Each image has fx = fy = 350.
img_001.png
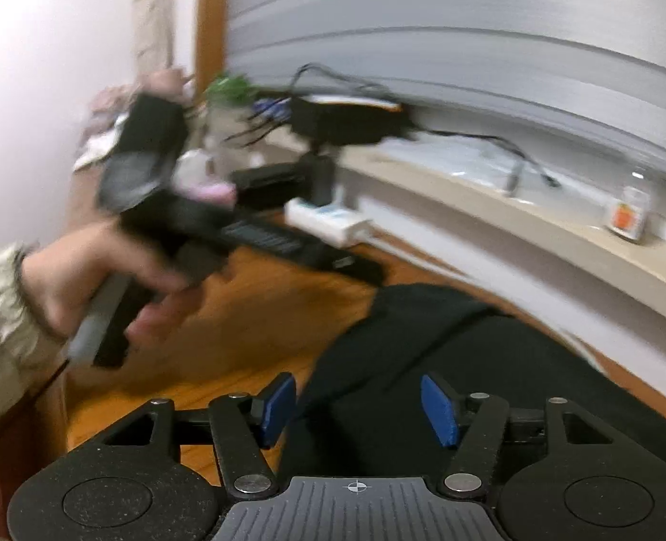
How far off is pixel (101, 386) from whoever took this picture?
The camera is 0.250 metres from pixel (101, 386).

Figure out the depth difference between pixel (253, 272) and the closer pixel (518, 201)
Close to 0.110 metres.

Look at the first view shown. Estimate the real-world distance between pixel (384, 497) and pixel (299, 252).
Close to 0.148 metres.

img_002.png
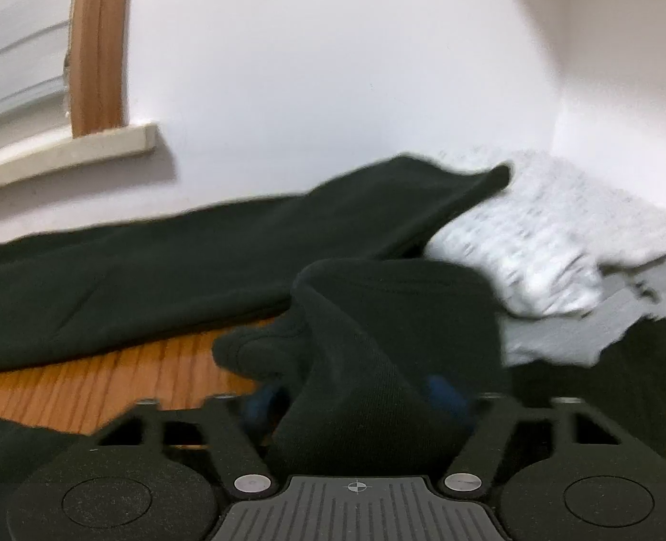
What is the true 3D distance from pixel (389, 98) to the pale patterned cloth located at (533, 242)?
Roughly 0.288 metres in a straight line.

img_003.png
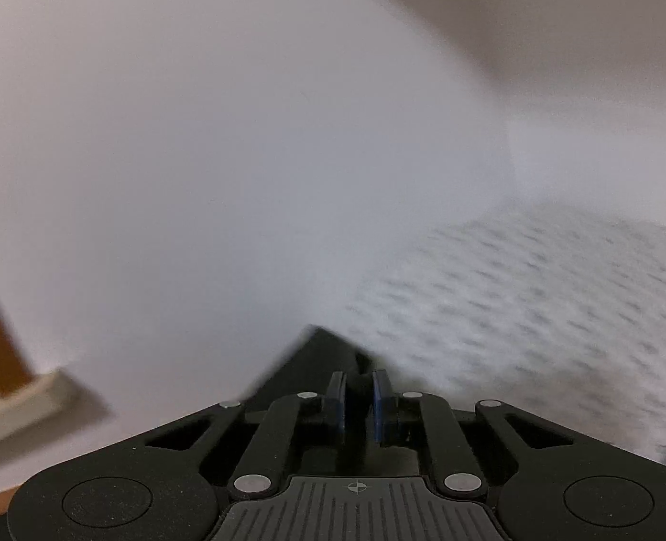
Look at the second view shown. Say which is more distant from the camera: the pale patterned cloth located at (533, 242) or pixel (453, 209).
Looks like pixel (453, 209).

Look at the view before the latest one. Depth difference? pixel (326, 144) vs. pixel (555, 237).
That's about 0.226 metres.

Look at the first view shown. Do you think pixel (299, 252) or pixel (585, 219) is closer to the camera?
Pixel (299, 252), it seems.

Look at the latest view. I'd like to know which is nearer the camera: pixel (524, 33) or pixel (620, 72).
Going with pixel (620, 72).

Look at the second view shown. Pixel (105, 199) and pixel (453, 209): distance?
I'd say 0.389 metres.

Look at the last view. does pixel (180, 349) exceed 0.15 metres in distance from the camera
Yes

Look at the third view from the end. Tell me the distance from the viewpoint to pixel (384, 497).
Depth: 0.052 metres.

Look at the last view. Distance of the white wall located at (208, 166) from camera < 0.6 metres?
Yes

